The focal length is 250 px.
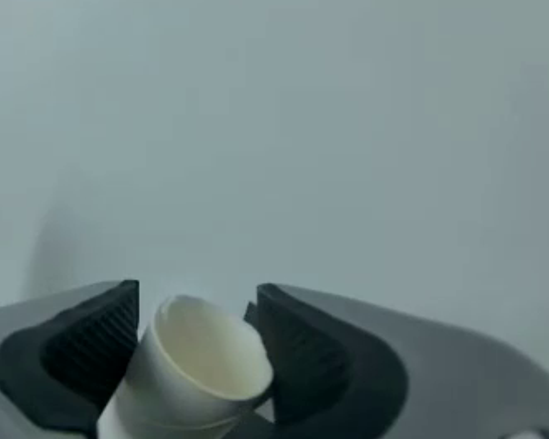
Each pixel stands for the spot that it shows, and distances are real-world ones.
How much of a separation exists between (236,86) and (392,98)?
0.148 metres

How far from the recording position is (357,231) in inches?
9.28

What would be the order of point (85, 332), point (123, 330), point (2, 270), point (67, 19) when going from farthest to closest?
1. point (2, 270)
2. point (67, 19)
3. point (123, 330)
4. point (85, 332)

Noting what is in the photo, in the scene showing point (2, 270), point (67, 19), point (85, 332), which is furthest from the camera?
point (2, 270)

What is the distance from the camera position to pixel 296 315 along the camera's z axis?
9.3 centimetres

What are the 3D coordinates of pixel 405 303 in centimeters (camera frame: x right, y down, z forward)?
(12.5, 8.1, 24.4)

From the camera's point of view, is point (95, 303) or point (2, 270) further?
point (2, 270)

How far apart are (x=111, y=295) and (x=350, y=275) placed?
0.205m

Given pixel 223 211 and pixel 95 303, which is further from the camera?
pixel 223 211

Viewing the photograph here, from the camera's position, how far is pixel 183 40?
0.214m

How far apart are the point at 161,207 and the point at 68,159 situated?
6.14 inches

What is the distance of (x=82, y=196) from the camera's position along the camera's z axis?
0.823ft

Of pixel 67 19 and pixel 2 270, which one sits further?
pixel 2 270

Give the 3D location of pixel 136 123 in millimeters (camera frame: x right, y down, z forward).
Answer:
(-148, -104, 232)

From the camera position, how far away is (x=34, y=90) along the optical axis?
0.228 meters

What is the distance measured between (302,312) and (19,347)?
3.42 inches

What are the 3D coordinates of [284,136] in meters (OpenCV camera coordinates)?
(0.011, -0.075, 0.227)

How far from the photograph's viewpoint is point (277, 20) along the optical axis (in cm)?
20.9

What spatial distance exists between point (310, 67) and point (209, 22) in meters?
0.121

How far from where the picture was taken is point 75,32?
212 millimetres

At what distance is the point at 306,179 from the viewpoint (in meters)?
0.232

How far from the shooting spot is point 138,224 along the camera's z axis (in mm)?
251

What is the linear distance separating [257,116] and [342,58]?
99 mm
